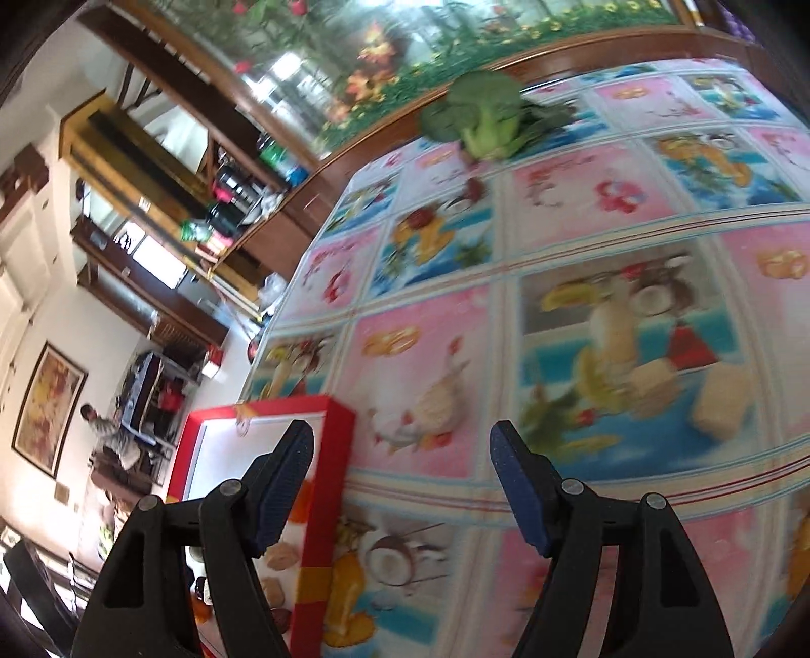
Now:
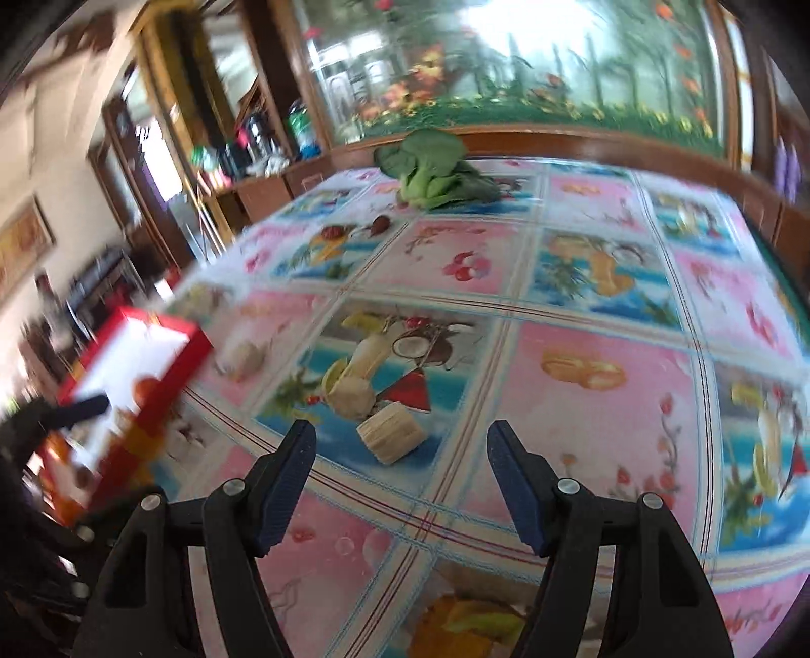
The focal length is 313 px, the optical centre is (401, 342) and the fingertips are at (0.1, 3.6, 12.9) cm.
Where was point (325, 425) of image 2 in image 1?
[632, 439]
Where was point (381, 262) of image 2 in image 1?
[519, 224]
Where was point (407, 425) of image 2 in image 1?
[747, 385]
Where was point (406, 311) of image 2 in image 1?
[612, 263]
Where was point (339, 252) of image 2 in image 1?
[449, 234]
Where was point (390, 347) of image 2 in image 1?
[629, 310]
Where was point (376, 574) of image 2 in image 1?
[755, 549]
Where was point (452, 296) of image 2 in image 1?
[641, 231]
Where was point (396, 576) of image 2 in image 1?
[768, 537]
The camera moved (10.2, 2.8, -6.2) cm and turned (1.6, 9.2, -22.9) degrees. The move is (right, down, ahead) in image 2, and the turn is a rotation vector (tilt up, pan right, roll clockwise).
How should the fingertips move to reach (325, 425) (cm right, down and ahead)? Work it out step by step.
Same point in image 1: (632, 439)
Lens distortion: too large to triangulate
Depth ~ 17.8 cm
Right of the camera ~ -4.5 cm
Down from the camera ~ 5.0 cm
Offset = (right, down, depth) - fingertips = (-4.5, 5.0, 17.8) - (0.1, 3.6, 12.9) = (-4.6, 1.4, 4.9) cm
If I closed now, would that point be between the fingertips? no
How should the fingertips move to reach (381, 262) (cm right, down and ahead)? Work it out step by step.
Same point in image 1: (519, 224)
Lens distortion: too large to triangulate
Depth ~ 29.5 cm
Right of the camera ~ -1.9 cm
Down from the camera ~ -7.7 cm
Offset = (right, down, depth) - fingertips = (-1.9, -7.7, 29.5) - (0.1, 3.6, 12.9) = (-2.0, -11.3, 16.6) cm
If I closed now, would that point be between the fingertips? no
